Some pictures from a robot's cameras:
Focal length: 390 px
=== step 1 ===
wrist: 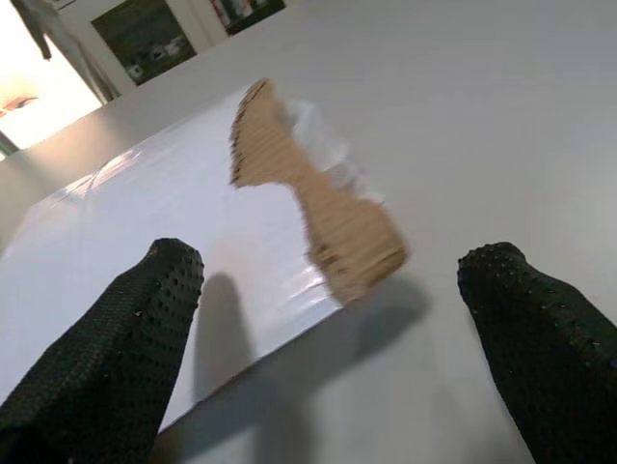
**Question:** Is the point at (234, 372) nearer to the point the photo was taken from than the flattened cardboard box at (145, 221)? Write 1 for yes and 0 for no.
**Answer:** 1

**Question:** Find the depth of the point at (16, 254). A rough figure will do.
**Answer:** Around 0.18 m

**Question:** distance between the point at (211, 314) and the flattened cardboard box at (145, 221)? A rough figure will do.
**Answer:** Around 0.05 m

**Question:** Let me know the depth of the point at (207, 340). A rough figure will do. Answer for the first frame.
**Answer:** Around 0.11 m

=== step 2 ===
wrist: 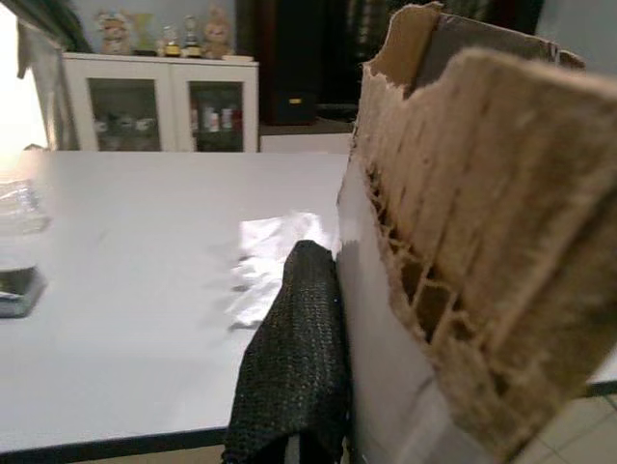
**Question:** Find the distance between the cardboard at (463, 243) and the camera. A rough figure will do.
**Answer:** Around 0.05 m

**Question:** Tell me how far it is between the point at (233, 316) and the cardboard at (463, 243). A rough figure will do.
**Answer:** Around 0.30 m

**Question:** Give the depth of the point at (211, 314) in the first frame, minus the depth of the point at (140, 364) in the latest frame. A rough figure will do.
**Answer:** -0.17 m

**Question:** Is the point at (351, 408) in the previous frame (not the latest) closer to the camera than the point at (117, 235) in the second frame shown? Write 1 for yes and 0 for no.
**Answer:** 1

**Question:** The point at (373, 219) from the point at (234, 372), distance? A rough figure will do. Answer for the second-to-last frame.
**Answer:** Around 0.05 m

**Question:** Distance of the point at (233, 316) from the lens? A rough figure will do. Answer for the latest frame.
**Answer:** Around 0.33 m

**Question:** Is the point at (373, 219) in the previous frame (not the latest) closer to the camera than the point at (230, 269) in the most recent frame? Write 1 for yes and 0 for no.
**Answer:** 1

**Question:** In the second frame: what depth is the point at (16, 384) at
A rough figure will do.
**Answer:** Around 0.26 m

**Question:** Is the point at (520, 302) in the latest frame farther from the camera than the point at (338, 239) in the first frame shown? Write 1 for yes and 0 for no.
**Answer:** 0

